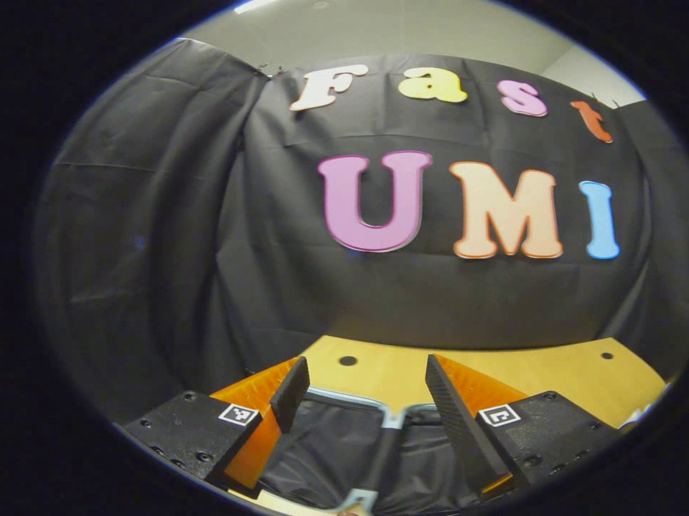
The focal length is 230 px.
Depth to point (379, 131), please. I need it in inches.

Its depth is about 21.8 inches.

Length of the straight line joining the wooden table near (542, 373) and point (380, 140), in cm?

Straight line: 84.8 centimeters.

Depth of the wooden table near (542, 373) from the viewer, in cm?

Maybe 34.7 centimeters.

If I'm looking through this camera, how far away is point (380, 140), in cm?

Maybe 55.5 centimeters.

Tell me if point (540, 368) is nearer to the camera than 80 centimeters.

Yes

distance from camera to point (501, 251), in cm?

Roughly 49.9 centimeters.

